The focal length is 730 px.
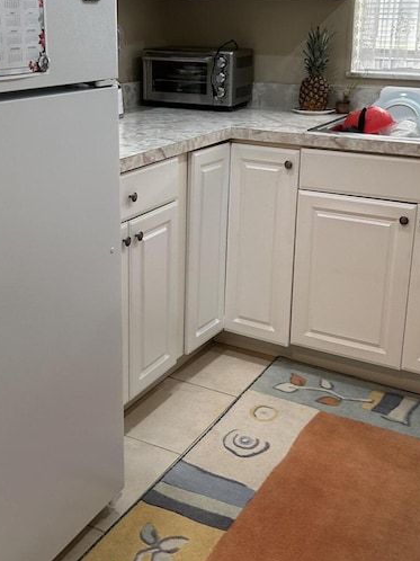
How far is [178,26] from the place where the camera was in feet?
10.9

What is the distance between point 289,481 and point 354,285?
30.0 inches

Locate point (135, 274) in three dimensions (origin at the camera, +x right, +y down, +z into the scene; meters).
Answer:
(-0.23, -0.02, 2.22)

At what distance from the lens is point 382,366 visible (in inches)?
108

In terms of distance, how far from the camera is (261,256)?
2766 millimetres

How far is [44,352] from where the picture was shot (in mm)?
1627

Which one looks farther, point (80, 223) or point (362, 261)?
point (362, 261)

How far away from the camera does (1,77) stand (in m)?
1.35

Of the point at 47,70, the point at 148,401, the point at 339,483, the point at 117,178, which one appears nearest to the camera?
the point at 47,70

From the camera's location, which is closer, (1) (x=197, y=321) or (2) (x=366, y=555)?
(2) (x=366, y=555)

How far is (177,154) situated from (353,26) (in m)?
1.17

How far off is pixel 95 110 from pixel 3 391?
0.64m

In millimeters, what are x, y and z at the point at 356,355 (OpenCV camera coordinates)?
(535, 271, 2719)

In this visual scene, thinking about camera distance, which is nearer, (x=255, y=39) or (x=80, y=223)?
(x=80, y=223)

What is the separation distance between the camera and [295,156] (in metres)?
2.59

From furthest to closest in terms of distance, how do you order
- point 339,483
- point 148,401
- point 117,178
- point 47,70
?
1. point 148,401
2. point 339,483
3. point 117,178
4. point 47,70

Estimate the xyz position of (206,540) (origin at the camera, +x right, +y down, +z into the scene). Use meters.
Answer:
(-0.01, 0.67, 1.97)

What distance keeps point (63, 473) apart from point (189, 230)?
1.00m

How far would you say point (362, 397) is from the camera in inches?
106

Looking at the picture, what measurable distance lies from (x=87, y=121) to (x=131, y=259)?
64 centimetres

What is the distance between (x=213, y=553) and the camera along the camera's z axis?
1928mm

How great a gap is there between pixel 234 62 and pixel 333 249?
2.88 ft

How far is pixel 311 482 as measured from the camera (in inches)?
87.1
